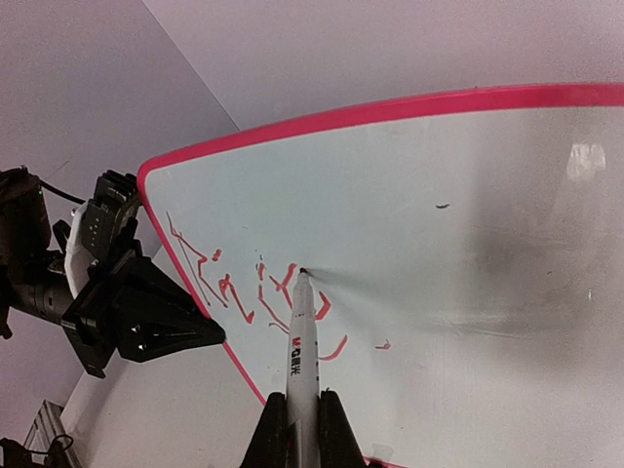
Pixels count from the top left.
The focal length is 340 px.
Query: How far off is the spot at pixel (441, 341) from the spot at pixel (521, 446)? (in centimeters)
Result: 11.4 cm
Query: Which is nearer in depth, the spot at pixel (482, 410) or the spot at pixel (296, 354)?
Result: The spot at pixel (296, 354)
Query: Estimate depth: the spot at pixel (377, 248). (in centimeters)
Result: 13.0 cm
Query: Please determine how far apart the spot at pixel (377, 248) and the spot at pixel (249, 35) are. (in centimeters)
Result: 50.6 cm
Query: does the spot at pixel (441, 341) sit closer to the lens than the spot at pixel (435, 410) does
Result: Yes
